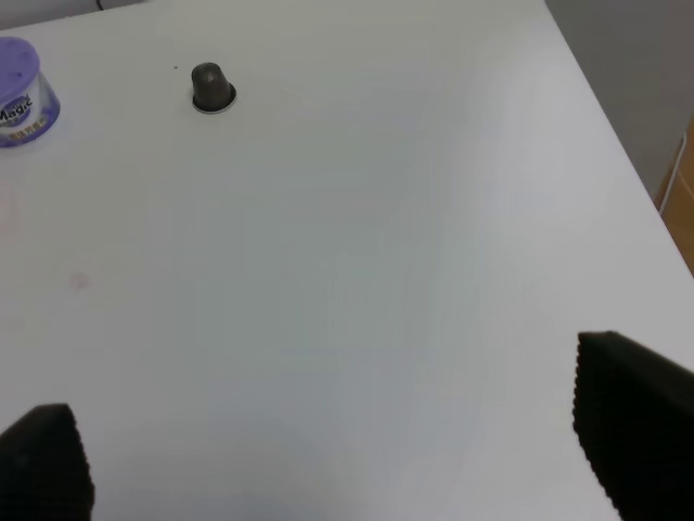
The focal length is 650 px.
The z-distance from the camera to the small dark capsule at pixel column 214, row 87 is 540 millimetres.
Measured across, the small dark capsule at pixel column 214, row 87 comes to 36 millimetres.
